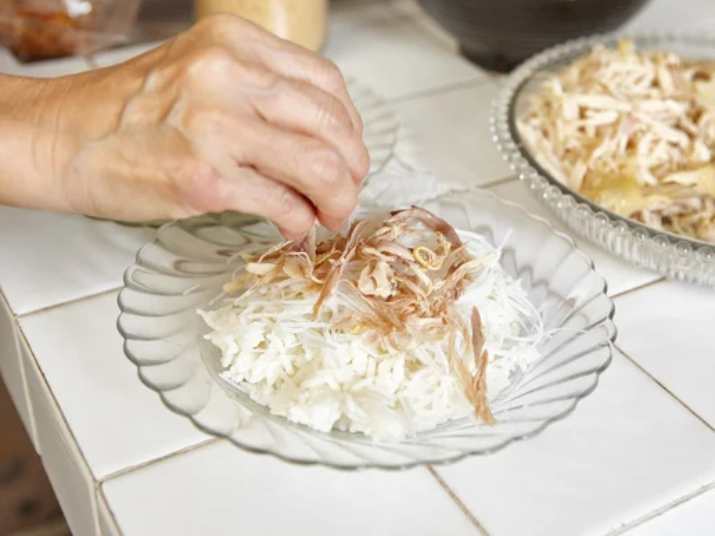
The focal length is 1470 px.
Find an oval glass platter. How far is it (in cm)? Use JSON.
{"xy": [251, 427], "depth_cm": 65.0}
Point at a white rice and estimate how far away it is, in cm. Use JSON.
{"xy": [360, 367], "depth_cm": 67.8}
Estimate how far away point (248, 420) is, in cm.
65.5
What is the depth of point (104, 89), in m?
0.682
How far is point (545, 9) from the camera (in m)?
0.939
